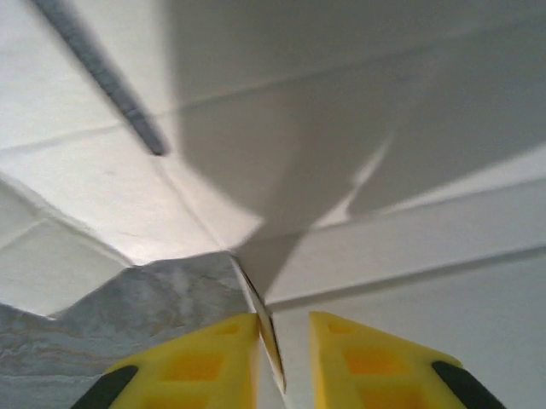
1. Quick one: depth of the surface at <265, 92>? I need it in inches.
3.9 inches
2. Work out how far the surface at <488, 59> is from the camera's viewpoint. I need it in inches.
3.8 inches
3. What's the as-the-crow-flies distance from the surface at <296, 101> to the surface at <39, 89>? I need it in inches.
3.1 inches
4. Quick one: depth of the surface at <400, 218>? I need it in inches.
4.2 inches
5. Report the point-to-point distance between the surface at <402, 130> and the surface at <408, 234>. I need it in inches.
1.3 inches
6. Please report the distance between the lens and the surface at <296, 101>. I need it in inches.
3.9 inches
